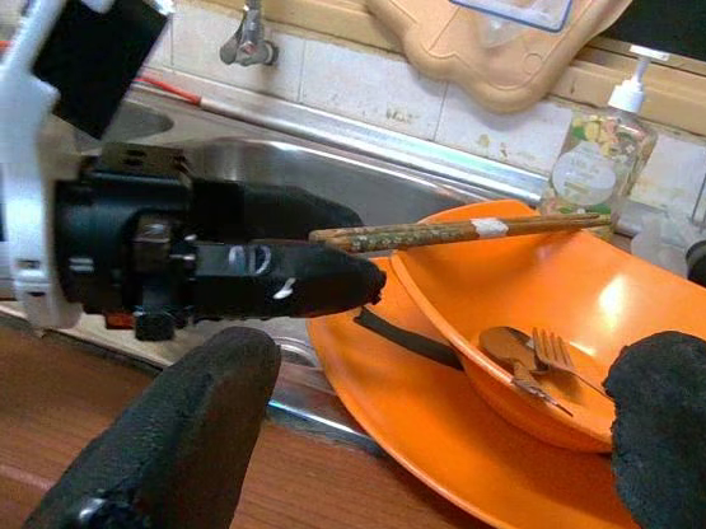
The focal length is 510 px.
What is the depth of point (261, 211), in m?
0.214
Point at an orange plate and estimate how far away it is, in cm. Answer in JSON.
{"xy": [550, 496], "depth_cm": 20.1}
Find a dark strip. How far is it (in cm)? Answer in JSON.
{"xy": [414, 342], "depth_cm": 27.1}
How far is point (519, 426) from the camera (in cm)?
23.0
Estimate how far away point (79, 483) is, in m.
0.057
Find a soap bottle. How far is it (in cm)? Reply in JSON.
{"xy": [608, 145], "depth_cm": 46.4}
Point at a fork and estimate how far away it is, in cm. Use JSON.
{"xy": [550, 346], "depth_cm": 29.2}
